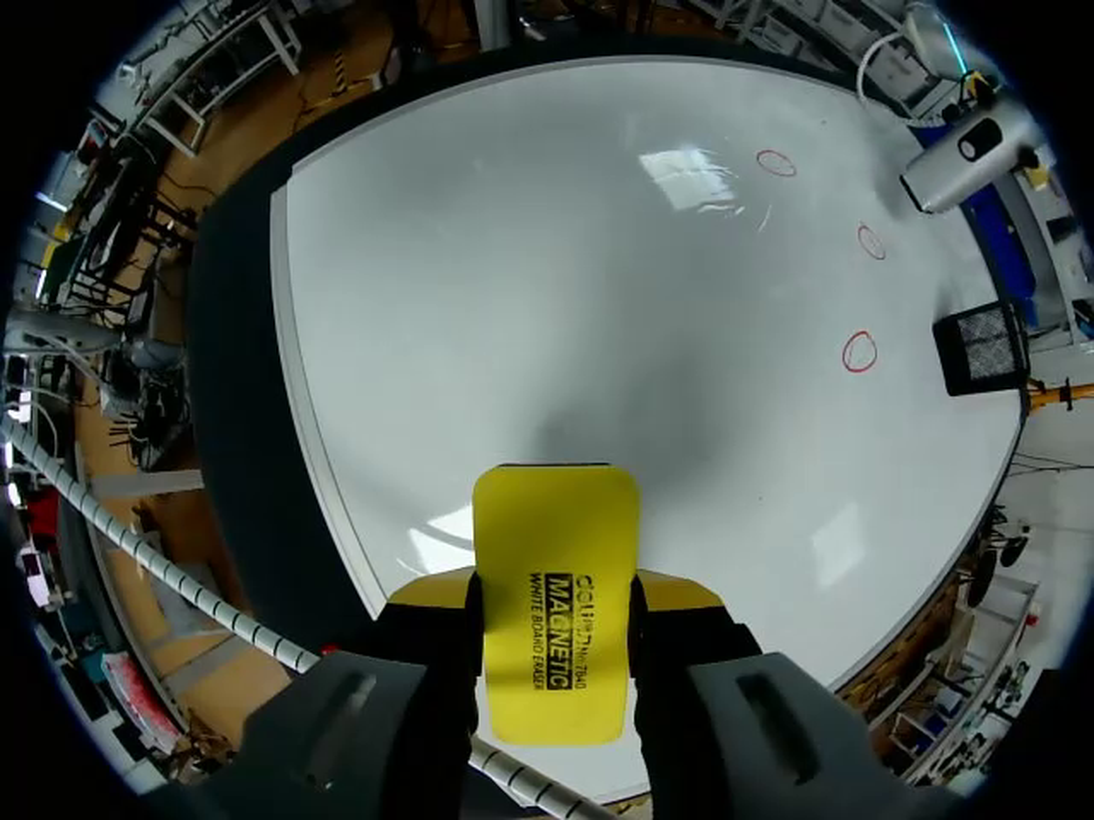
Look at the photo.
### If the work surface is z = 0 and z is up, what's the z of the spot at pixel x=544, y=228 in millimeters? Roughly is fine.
0 mm

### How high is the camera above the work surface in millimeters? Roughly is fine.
179 mm

